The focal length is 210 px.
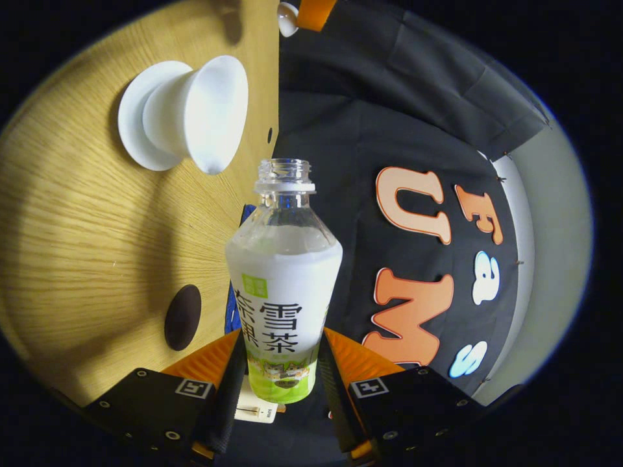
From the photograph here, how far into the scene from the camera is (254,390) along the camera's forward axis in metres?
0.106

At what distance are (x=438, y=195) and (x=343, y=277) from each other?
0.426 meters

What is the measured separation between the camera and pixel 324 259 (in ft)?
0.258

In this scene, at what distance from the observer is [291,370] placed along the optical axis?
3.69 inches

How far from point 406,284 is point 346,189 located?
34.8 cm

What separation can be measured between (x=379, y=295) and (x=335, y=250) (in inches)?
19.83

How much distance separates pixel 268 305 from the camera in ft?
0.256

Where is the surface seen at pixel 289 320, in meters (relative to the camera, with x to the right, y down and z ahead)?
(-0.008, 0.042, 0.081)

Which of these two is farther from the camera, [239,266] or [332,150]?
[332,150]

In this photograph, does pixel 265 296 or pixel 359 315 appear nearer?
pixel 265 296

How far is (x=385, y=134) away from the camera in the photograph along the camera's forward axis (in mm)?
559

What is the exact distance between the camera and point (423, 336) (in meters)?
0.488

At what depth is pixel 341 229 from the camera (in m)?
0.560

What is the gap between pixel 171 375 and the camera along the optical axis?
5.4 cm

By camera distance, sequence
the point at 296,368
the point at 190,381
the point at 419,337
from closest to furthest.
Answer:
1. the point at 190,381
2. the point at 296,368
3. the point at 419,337

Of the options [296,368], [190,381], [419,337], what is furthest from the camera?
[419,337]

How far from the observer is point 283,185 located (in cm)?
8.1

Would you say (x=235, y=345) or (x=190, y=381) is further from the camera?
(x=235, y=345)

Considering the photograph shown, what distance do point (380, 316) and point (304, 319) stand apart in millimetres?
508

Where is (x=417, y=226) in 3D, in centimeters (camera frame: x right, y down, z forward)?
(32.0, -2.4, 56.7)

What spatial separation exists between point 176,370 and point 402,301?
22.63 inches

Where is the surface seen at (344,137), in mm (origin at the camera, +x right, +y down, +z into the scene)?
(109, -328, 568)

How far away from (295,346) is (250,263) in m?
0.055
